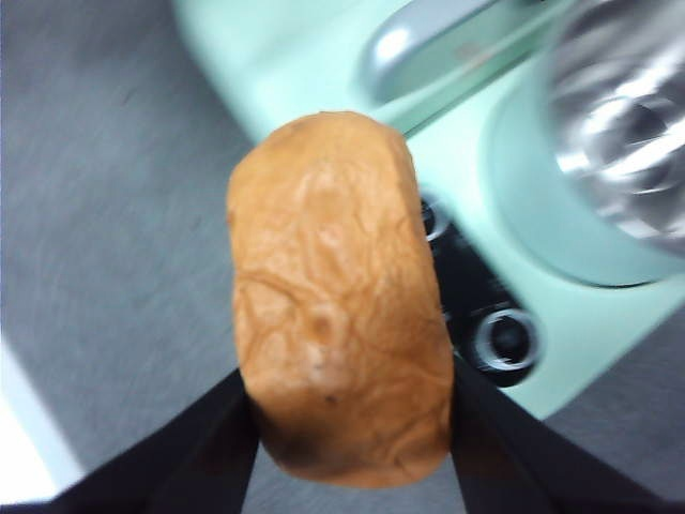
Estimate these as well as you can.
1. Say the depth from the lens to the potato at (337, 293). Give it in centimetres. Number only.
10.0
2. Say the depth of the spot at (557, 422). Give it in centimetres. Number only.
32.7
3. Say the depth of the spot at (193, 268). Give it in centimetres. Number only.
33.7
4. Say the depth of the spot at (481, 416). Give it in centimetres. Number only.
8.9
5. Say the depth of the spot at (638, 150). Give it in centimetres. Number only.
27.6
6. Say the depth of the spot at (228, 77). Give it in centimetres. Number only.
28.6
